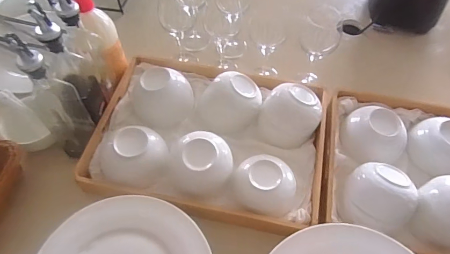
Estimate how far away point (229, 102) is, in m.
0.621
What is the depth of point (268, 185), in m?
0.541
